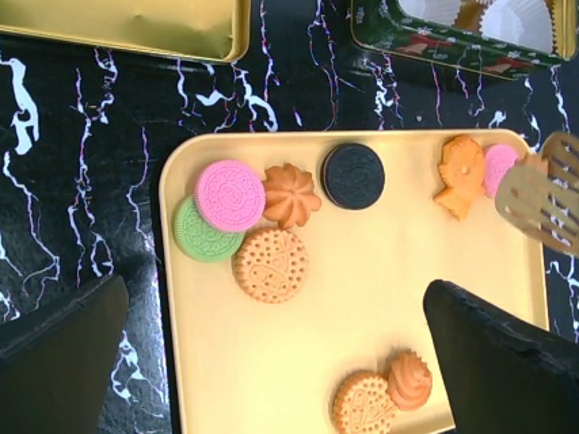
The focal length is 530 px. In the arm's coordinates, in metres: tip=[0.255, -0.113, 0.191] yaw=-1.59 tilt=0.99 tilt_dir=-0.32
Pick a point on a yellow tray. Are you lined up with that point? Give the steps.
Yellow tray: pixel (261, 369)
Going straight down, the gripper lands at: (151, 269)
Error right in the image ≈ 0.071 m
Error up in the image ≈ -0.064 m
Image right, in the arm's axes = (cos(yaw), sin(yaw)) = (cos(-1.59), sin(-1.59)) = (-0.019, -1.000)
Image up, in the arm's axes = (-sin(yaw), cos(yaw)) = (1.000, -0.019)
Move = error right * image right + error up * image up = 0.071 * (-0.019, -1.000) + (-0.064) * (1.000, -0.019) = (-0.065, -0.070) m
Target = tip + move = (0.255, -0.113) + (-0.065, -0.070) = (0.190, -0.183) m
Distance to move = sqrt((-0.065)^2 + (-0.070)^2) = 0.096 m
Lined up (within 0.02 m)? 0.096 >= 0.02, so no
